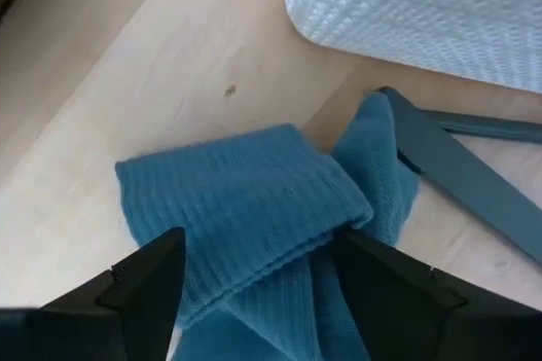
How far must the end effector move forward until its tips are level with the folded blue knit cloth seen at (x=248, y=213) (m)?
0.009
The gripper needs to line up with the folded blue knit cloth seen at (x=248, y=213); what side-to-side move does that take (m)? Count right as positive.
-0.002
